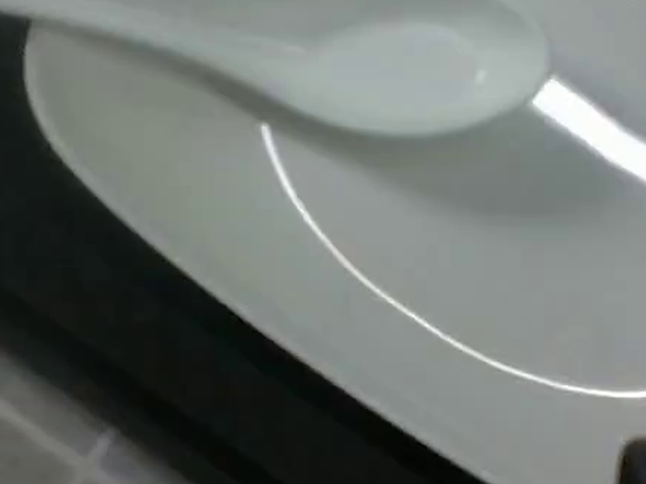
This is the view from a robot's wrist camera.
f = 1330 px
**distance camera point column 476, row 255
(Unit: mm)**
~313 millimeters

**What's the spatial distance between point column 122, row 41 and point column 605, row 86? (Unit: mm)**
~113 millimeters

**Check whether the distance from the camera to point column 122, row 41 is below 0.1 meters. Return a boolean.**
False

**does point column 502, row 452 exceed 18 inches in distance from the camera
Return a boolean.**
False

